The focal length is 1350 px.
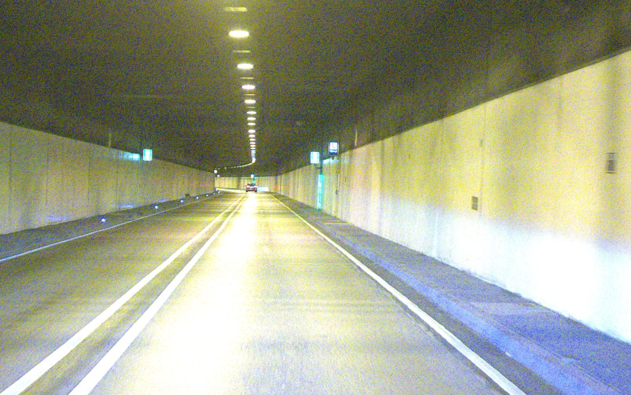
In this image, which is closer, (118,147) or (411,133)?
(411,133)

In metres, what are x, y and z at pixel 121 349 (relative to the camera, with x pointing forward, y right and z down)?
(12.39, -1.79, 1.38)

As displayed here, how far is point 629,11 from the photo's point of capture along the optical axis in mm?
12700

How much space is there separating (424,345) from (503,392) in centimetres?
286

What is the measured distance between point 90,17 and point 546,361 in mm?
19313

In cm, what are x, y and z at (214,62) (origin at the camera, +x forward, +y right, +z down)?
(3890, -290, -385)

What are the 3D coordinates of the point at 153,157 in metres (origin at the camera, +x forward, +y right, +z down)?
(71.25, -8.54, -2.09)

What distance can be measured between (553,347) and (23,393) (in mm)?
4581

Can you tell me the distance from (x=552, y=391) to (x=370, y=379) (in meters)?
1.45

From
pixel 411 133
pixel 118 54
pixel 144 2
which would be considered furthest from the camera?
pixel 118 54

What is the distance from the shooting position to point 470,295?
55.4 feet

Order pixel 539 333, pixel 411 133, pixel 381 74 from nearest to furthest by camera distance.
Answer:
pixel 539 333 → pixel 411 133 → pixel 381 74

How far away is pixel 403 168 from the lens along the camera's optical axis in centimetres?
3407

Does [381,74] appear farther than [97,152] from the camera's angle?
No

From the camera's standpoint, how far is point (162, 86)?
163 feet

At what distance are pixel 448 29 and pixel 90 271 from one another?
8.84 m

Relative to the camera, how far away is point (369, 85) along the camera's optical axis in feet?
156

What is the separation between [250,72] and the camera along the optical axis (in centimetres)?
4052

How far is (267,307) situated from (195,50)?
19541mm

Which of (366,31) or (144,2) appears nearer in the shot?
(144,2)

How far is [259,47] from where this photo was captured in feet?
107

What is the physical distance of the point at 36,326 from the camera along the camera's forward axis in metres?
14.2

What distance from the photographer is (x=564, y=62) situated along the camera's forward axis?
15.6m
